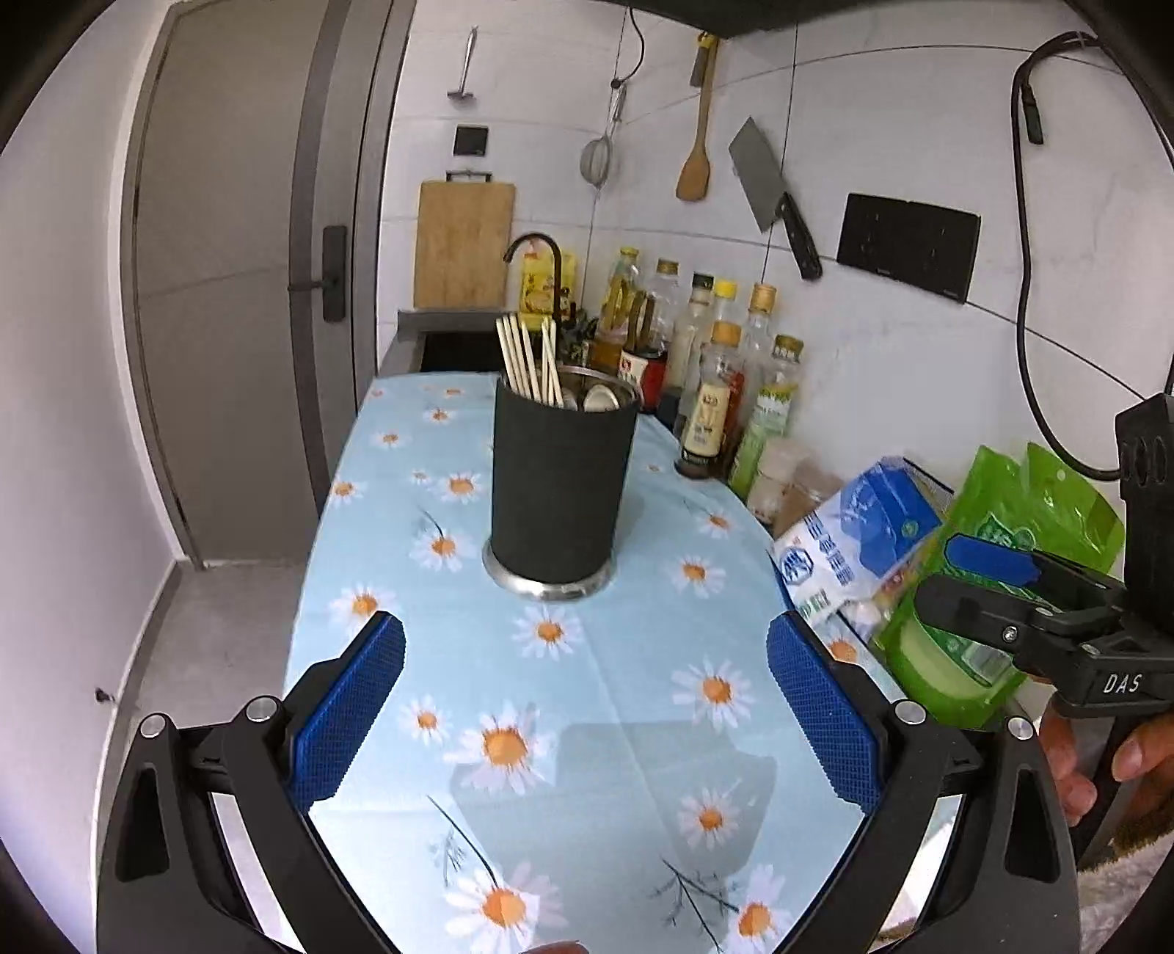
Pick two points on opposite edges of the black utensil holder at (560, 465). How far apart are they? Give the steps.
Actual size ≈ 18.1 cm
Edge pixels: (557, 586), (568, 367)
Size in pixels = √((568 − 557)² + (586 − 367)²) = 219 px
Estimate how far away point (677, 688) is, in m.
0.30
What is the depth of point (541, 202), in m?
1.07
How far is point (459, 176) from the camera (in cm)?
96.7
